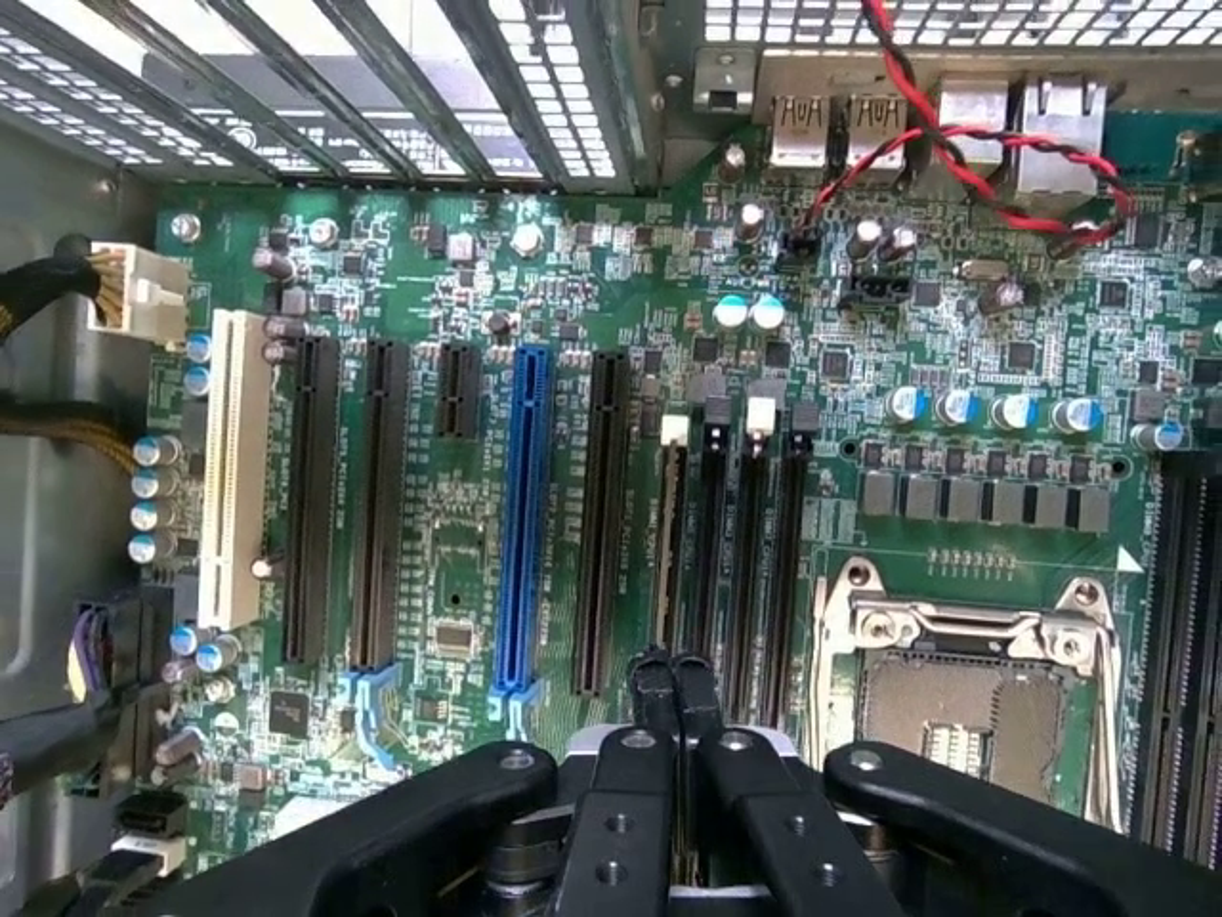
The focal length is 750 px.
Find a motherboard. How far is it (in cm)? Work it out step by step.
Location: (510, 440)
Edges: (143, 516), (1156, 471)
Size in the image = √((1156 - 143)² + (516 - 471)²) = 1014 px
Actual size ≈ 26.9 cm
Depth = focal length × actual size / size in the image = 750 × 26.9 / 1014 = 19.9 cm
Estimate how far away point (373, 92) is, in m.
0.152
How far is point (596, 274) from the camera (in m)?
0.202
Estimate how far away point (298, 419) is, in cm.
20.1
